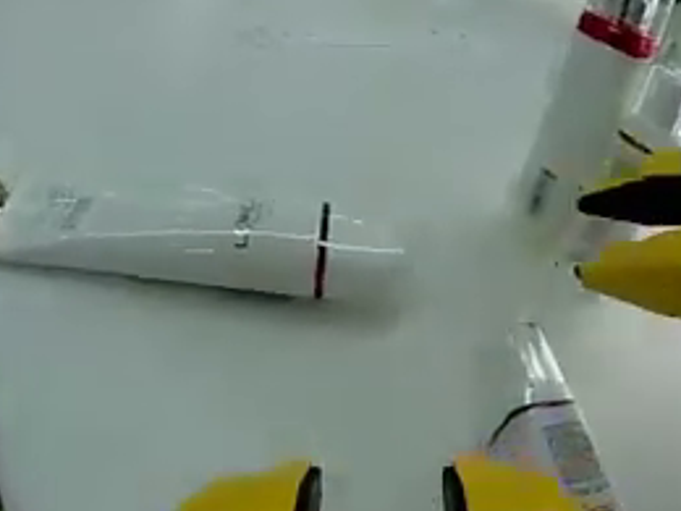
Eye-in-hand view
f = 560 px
(1) The white tabletop @ (166, 48) and pixel (498, 378): which of them is farther from the lens?
Solution: The white tabletop @ (166, 48)
(2) Next: pixel (467, 436) or pixel (614, 362), which is closer to the camera?
Solution: Pixel (467, 436)
(3) What depth does the camera see pixel (140, 483) at? Use centimeters. Roughly is fine.
Solution: Approx. 15 centimeters
